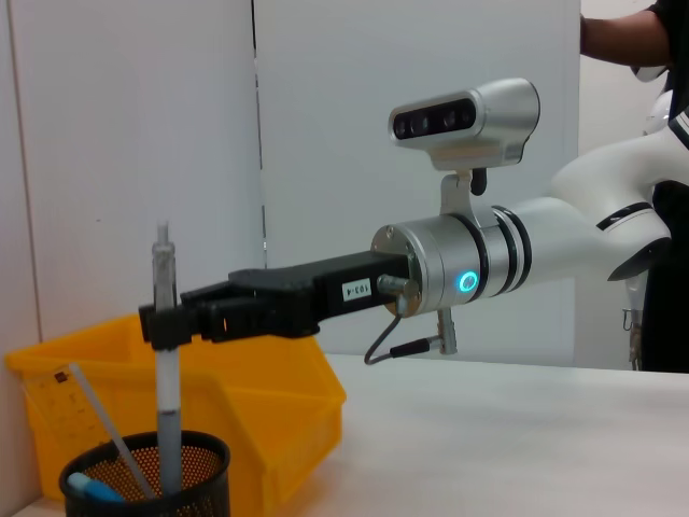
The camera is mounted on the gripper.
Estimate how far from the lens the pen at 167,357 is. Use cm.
Depth: 34.9 cm.
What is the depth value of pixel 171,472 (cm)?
35.6 cm or so.
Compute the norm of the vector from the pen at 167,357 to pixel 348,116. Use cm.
approx 55.6 cm
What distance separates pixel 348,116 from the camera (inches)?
Looks like 33.1 in.
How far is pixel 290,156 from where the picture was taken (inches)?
The camera is 34.5 in from pixel 290,156.
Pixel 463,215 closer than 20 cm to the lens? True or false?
false
